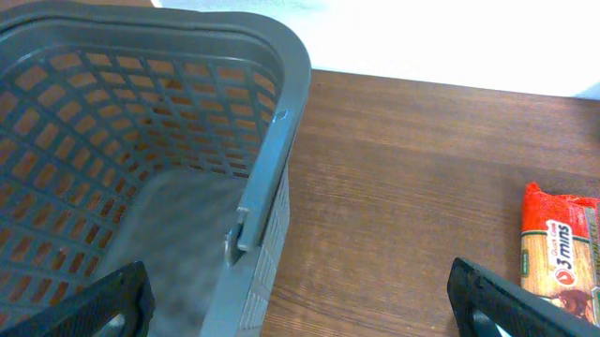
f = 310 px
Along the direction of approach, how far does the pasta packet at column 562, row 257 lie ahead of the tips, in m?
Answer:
Still 0.199 meters.
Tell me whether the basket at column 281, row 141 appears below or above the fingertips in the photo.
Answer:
The basket at column 281, row 141 appears above the fingertips in the photo.
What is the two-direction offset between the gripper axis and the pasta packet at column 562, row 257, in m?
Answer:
The gripper should go 0.305 meters to the right and 0.175 meters down.
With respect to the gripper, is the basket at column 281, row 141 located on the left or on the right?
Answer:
For the basket at column 281, row 141, it's left.
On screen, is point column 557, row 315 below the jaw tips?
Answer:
Yes.
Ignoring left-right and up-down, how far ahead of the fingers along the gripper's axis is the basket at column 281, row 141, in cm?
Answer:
About 9.6 centimeters.
